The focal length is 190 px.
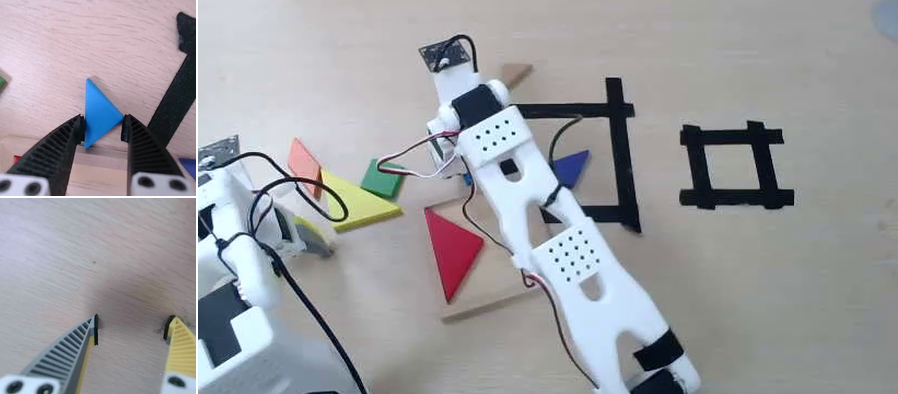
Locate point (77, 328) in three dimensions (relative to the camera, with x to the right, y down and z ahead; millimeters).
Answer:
(-11, 18, 104)

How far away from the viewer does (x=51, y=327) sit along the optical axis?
11.7 centimetres

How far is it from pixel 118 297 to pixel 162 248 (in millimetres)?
35

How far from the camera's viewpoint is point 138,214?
0.08 m

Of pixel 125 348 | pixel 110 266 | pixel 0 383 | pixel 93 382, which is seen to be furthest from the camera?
pixel 93 382

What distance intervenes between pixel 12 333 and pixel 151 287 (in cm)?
9.0

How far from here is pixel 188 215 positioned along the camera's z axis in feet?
0.27

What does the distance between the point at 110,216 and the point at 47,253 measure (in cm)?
3.5

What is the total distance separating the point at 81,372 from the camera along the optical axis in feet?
0.29

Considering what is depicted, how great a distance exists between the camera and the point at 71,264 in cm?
9.5

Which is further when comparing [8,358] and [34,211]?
[8,358]

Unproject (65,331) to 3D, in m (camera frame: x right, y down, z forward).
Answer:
(-0.020, 0.022, 0.118)

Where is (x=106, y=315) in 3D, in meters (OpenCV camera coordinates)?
(0.005, 0.012, 0.111)

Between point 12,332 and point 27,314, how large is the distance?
0.02 meters

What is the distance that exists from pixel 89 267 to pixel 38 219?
3.2 centimetres

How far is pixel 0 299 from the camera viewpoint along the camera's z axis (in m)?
0.11

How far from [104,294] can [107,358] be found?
0.170 feet

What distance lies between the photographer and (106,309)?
109 mm

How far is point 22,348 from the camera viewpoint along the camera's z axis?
127 mm

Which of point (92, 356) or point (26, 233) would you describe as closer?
point (26, 233)

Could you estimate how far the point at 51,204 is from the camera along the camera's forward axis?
0.08m

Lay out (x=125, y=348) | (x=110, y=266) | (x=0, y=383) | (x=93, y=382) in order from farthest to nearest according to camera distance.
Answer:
(x=93, y=382)
(x=125, y=348)
(x=110, y=266)
(x=0, y=383)

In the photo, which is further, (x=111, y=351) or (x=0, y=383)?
(x=111, y=351)
